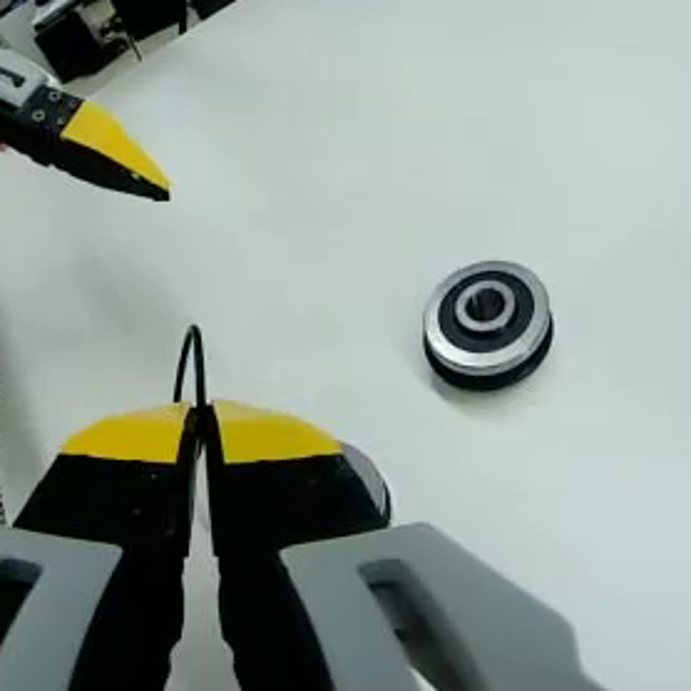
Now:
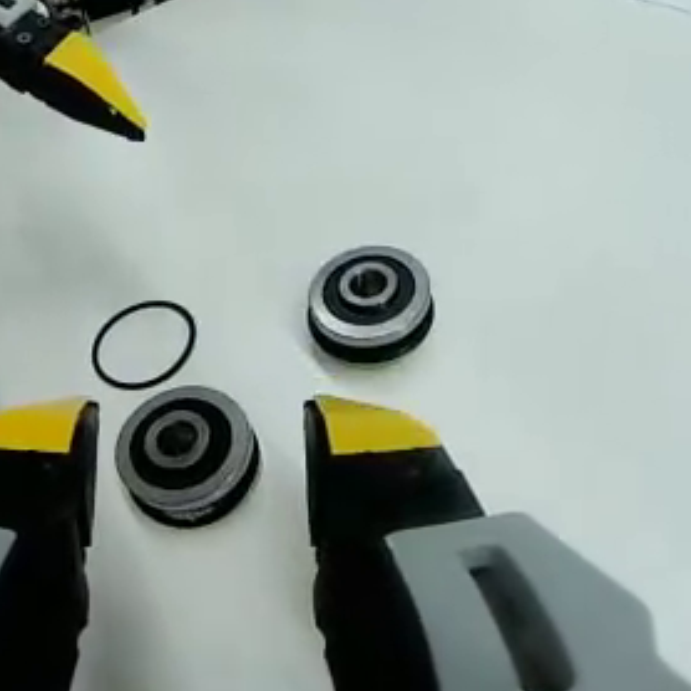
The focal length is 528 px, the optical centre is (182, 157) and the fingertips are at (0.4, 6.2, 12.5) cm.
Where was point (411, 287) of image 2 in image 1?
[529, 303]
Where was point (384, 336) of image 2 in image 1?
[506, 362]
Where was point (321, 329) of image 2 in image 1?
[439, 359]
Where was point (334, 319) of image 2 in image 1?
[452, 348]
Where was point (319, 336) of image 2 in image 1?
[437, 366]
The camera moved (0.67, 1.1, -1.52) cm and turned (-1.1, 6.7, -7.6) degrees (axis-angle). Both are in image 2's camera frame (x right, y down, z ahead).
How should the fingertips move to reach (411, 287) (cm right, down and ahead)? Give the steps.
Match in image 1: (529, 303)
Lens distortion: too large to triangulate
Depth ~ 15.5 cm
Right of the camera ~ 7.3 cm
Down from the camera ~ 4.2 cm
Offset = (right, down, depth) - fingertips = (7.3, 4.2, 15.5) - (0.4, 6.2, 12.5) = (6.9, -2.0, 3.0) cm
If I closed now, would that point be between the fingertips? no
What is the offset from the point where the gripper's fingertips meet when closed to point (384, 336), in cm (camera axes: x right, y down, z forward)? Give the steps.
Match in image 1: (506, 362)
Lens distortion: too large to triangulate
Depth ~ 14.5 cm
Right of the camera ~ 6.1 cm
Down from the camera ~ 5.4 cm
Offset = (right, down, depth) - fingertips = (6.1, 5.4, 14.5) - (0.4, 6.2, 12.5) = (5.7, -0.8, 2.0) cm
If I closed now, would that point be between the fingertips? no
